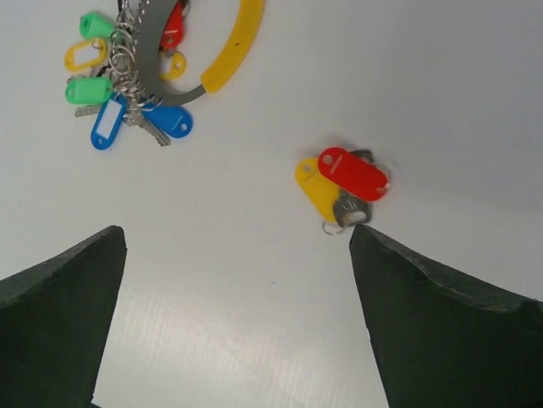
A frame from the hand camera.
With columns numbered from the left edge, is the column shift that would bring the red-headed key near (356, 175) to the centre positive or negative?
Negative.
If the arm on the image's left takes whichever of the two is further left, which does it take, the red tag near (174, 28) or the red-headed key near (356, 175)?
The red tag.
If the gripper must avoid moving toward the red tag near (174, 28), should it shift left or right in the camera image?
Right.
